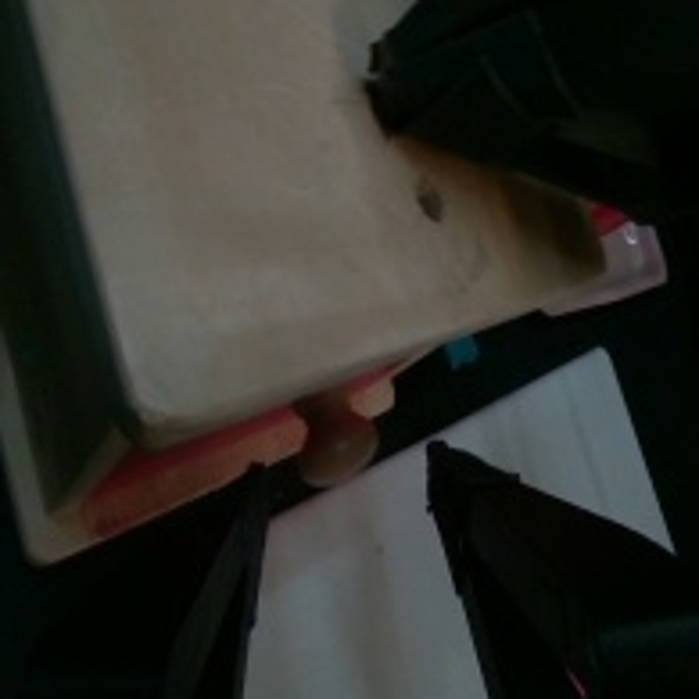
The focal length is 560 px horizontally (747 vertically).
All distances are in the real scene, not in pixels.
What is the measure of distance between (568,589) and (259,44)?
0.331 feet

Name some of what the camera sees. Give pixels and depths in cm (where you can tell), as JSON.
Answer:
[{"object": "pale wooden box", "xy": [202, 181], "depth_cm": 10.7}, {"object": "small knob", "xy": [338, 442]}]

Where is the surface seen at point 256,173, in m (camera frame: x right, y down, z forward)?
(-0.019, -0.026, 0.114)

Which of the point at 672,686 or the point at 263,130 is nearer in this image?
the point at 672,686

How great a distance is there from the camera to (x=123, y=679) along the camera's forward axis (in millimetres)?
68

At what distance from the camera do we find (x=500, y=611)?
0.116 meters

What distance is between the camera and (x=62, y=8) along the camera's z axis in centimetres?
9.9

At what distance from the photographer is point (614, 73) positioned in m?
0.107

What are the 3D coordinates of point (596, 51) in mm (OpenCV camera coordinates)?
(47, -42, 109)

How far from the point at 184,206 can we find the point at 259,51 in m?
0.036

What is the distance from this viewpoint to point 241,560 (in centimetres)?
10.9

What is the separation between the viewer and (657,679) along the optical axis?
0.072m

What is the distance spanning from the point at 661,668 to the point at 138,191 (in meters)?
0.098

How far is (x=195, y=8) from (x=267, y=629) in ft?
0.480

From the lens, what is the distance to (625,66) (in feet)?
0.349

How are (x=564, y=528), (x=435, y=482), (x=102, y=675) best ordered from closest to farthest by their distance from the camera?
(x=102, y=675) → (x=564, y=528) → (x=435, y=482)

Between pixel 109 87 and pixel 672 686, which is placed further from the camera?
pixel 109 87

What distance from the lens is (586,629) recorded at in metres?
0.074
